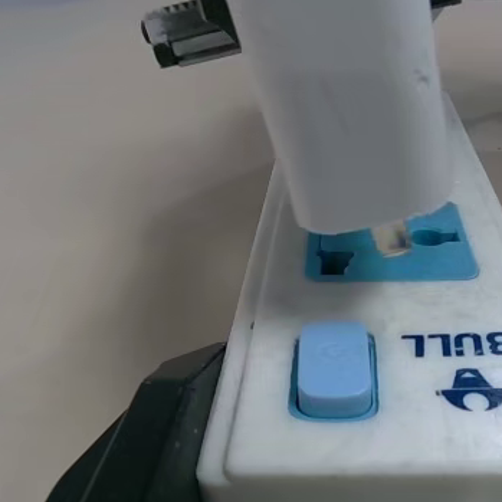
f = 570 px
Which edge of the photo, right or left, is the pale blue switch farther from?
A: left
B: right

A: left

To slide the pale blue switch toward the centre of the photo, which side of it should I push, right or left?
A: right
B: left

A: right

